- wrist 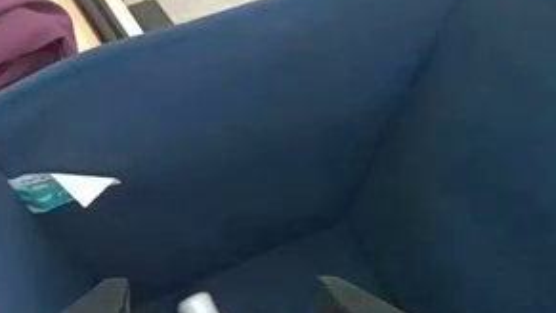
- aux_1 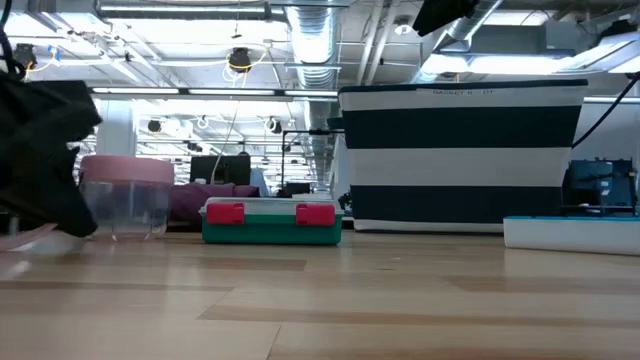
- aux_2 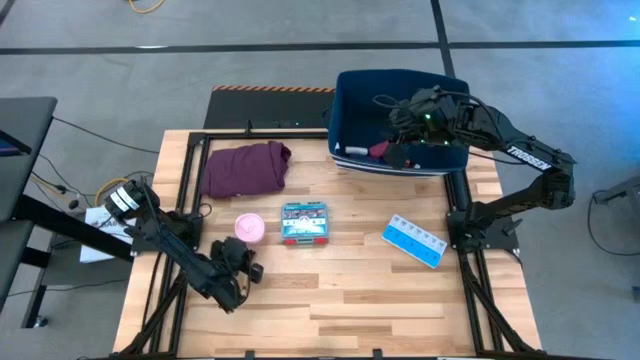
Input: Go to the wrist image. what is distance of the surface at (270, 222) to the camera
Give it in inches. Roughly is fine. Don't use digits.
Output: Seventeen inches
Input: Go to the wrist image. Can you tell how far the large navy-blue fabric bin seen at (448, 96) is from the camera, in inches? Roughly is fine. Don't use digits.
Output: Fourteen inches
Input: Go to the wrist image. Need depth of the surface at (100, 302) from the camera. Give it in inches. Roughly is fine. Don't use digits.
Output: Four inches
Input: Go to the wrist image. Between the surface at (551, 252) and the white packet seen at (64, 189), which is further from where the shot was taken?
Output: The surface at (551, 252)
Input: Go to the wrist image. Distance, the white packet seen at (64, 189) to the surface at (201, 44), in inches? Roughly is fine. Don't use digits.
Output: Four inches
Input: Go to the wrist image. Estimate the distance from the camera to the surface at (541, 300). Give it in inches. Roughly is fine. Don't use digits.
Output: Fourteen inches
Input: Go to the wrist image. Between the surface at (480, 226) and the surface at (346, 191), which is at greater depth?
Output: The surface at (346, 191)
